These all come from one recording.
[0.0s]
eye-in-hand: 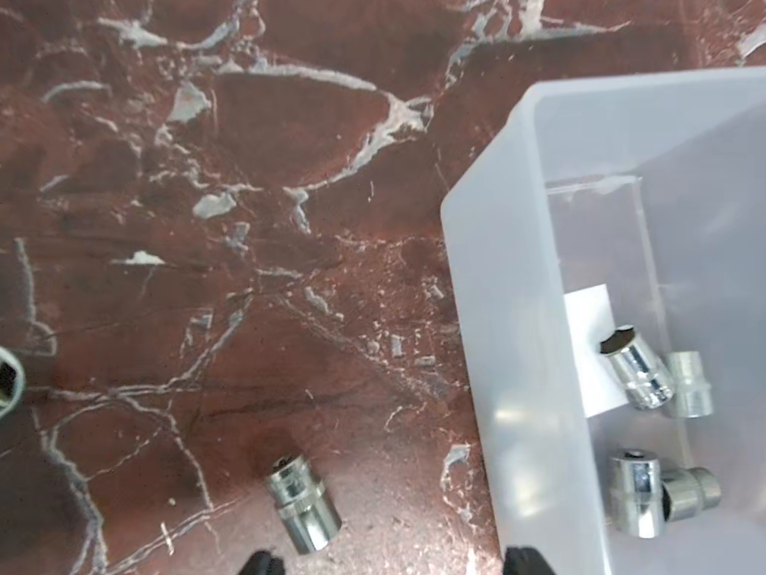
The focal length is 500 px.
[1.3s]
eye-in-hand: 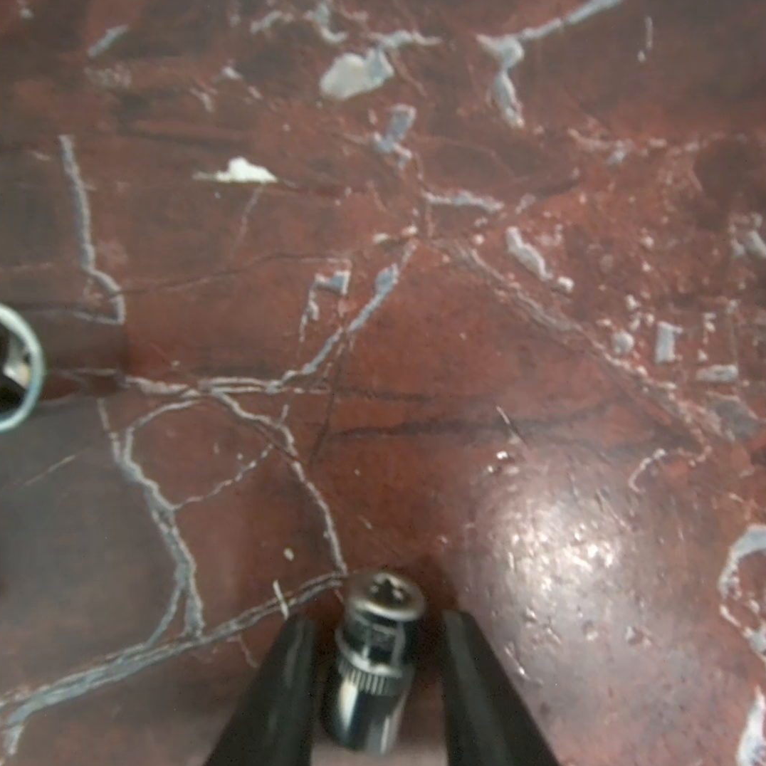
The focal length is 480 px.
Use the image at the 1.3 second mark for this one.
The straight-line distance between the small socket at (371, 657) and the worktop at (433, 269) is 7.0cm.
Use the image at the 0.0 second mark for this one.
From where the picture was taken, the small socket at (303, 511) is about 16.0cm away.
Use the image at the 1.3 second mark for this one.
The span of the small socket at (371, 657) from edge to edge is 1.5cm.
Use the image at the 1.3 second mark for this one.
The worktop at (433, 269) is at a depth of 9.1cm.
